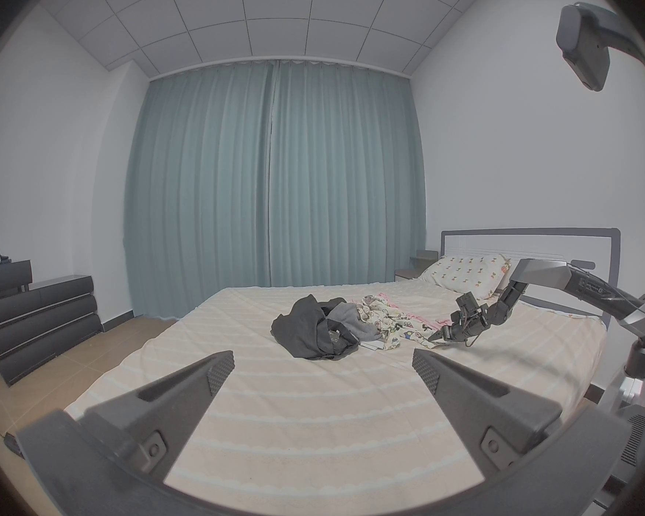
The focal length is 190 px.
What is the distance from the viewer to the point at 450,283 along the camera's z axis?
1187 millimetres

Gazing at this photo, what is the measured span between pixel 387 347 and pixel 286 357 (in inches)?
12.93

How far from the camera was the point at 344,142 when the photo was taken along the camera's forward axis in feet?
5.706

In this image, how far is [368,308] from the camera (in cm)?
78.1

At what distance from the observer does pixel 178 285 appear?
5.357ft

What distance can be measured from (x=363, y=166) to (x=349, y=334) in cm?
169.4

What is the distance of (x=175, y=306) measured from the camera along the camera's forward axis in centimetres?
164.4

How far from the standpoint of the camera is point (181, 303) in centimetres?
165.0

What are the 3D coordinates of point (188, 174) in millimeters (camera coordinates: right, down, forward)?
(-1313, -821, 1540)

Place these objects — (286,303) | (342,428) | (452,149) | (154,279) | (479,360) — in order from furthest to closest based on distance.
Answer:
(154,279), (452,149), (286,303), (479,360), (342,428)

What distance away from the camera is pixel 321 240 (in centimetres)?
179.5

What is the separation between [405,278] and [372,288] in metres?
0.629

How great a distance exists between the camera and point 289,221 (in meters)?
1.731

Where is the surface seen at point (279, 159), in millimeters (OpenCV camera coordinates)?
(-401, -931, 1662)

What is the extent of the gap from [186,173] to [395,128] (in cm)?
224.9

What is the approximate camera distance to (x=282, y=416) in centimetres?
31.9

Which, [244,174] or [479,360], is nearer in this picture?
[479,360]

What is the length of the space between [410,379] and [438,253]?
65.25 inches

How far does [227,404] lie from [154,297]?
202.5 cm

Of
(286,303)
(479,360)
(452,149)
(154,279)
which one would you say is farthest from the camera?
(154,279)

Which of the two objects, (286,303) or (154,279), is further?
(154,279)

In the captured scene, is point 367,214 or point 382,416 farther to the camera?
point 367,214

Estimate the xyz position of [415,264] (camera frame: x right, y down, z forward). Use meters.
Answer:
(1.013, 0.066, 1.951)
